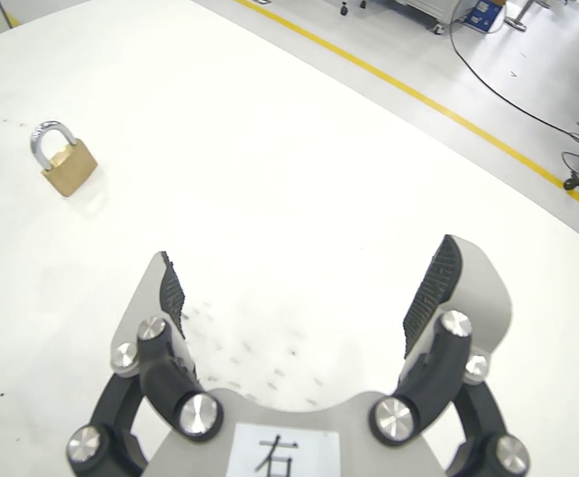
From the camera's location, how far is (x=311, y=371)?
196mm

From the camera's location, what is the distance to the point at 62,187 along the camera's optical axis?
22.5 centimetres

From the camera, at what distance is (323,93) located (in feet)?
1.17

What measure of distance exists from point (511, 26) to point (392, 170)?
4480 millimetres

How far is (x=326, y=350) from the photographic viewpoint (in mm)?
204

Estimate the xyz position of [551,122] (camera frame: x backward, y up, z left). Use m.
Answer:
(-1.924, 0.912, -2.059)

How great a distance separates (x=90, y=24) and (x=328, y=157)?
1.406ft

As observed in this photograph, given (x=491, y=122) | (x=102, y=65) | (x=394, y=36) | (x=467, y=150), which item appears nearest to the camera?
(x=102, y=65)

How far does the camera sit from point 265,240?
242 mm

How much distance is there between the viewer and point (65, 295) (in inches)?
7.74

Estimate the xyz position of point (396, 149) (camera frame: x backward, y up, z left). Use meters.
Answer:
(-0.325, 0.110, -0.136)

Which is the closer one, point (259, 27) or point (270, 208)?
point (270, 208)

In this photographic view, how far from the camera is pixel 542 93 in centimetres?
214.7

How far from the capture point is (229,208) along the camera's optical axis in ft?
0.83

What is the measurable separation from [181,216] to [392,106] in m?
1.78

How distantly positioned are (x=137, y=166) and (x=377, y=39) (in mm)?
2583

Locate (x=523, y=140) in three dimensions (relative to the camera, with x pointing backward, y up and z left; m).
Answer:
(-1.718, 0.671, -1.607)

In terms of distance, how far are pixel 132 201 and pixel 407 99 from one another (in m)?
1.97

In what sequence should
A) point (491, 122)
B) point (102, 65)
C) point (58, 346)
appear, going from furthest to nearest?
1. point (491, 122)
2. point (102, 65)
3. point (58, 346)

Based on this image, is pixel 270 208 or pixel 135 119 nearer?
pixel 270 208

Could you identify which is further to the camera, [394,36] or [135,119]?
[394,36]

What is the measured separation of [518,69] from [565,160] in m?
1.25

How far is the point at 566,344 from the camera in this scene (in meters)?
0.23
